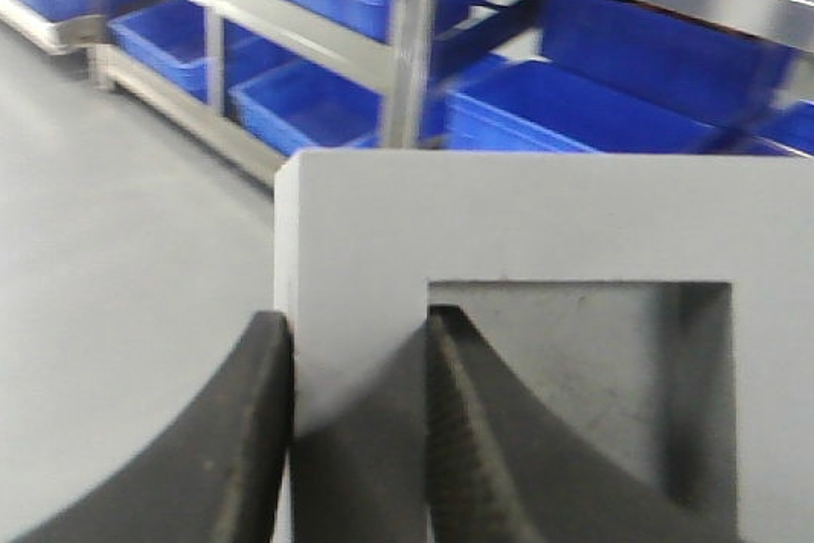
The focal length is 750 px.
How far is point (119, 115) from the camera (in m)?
2.423
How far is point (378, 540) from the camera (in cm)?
11.0
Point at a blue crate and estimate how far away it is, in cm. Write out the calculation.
Position in the image: (717, 77)
Edges: (543, 26), (772, 93)
Span in the image = √((772 - 543)² + (93 - 26)²) = 239 px
Actual span ≈ 46.8 cm
Depth = focal length · actual span / span in the image = 750 · 46.8 / 239 = 146.9 cm
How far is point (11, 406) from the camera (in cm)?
137.0
